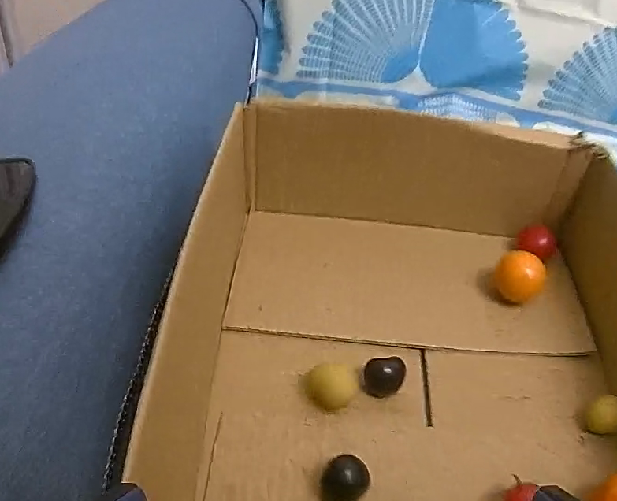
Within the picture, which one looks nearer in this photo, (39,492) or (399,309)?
(39,492)

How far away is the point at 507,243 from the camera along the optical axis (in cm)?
47.6

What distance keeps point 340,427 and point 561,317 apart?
19.6cm

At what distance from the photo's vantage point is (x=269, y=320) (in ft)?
1.301

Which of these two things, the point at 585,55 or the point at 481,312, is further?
the point at 585,55

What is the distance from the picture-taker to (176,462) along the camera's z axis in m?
0.260

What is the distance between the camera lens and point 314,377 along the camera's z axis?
34.8cm

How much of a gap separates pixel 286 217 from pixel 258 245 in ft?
0.139

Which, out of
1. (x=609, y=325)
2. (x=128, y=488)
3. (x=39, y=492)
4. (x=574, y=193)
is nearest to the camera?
(x=128, y=488)

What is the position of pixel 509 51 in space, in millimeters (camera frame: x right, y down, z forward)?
(236, -249, 656)

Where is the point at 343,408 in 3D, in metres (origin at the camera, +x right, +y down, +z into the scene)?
(0.021, 0.096, 0.348)

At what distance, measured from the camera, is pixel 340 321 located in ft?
1.317

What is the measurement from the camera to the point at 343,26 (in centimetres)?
66.2

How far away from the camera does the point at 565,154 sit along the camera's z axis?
1.399 ft

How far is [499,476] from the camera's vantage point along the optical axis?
1.024 ft

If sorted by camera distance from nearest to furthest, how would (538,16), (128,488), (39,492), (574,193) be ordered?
(128,488) < (39,492) < (574,193) < (538,16)

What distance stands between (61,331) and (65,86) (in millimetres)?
216

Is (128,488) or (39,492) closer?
(128,488)

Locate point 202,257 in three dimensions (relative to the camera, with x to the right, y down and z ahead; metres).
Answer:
(-0.059, 0.003, 0.323)

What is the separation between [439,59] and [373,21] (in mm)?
92

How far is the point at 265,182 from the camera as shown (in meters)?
0.468

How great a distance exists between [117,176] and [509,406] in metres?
0.286

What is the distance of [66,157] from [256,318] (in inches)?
6.53
